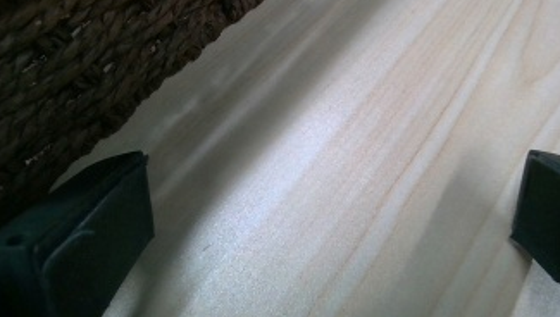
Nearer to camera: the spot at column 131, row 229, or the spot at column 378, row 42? The spot at column 131, row 229
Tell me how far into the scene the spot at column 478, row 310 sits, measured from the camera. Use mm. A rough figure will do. 88 millimeters
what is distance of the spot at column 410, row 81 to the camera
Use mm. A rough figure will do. 114 millimeters
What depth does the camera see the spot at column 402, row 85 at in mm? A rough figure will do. 113 millimeters
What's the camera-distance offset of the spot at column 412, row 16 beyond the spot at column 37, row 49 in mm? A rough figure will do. 45 millimeters
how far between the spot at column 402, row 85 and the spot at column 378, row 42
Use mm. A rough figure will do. 18 millimeters
